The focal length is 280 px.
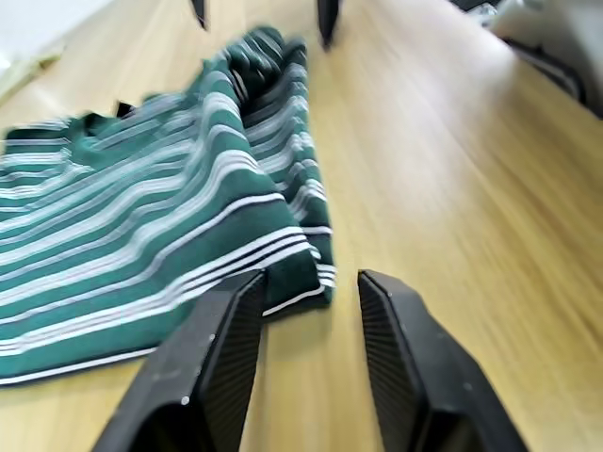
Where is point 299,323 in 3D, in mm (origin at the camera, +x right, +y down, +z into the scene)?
(-2, 29, 106)

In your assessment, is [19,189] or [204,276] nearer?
[204,276]

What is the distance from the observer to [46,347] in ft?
0.451

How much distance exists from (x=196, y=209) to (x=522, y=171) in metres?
0.134

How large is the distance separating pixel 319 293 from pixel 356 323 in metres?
0.017

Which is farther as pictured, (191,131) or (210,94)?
(191,131)

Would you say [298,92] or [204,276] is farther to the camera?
[298,92]

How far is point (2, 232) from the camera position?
0.206m

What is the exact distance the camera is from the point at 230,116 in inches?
5.60

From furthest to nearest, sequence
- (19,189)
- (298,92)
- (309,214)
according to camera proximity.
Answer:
(19,189), (298,92), (309,214)

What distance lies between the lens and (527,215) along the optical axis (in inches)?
3.95

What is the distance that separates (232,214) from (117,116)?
0.737 ft

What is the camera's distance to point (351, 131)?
0.147m

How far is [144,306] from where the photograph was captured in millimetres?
126

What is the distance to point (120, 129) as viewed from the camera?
240 millimetres

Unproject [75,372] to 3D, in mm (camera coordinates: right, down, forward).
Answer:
(-103, 57, 128)

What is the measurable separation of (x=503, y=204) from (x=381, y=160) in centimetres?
5.2

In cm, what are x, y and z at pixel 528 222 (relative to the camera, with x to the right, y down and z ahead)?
(7.7, -0.8, 9.9)

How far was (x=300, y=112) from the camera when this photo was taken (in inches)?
6.43

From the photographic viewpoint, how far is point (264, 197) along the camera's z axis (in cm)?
11.7

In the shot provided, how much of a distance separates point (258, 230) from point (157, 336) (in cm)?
5.9

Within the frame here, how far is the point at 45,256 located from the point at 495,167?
24.5 centimetres

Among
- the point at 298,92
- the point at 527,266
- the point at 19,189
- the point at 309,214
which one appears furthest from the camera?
the point at 19,189
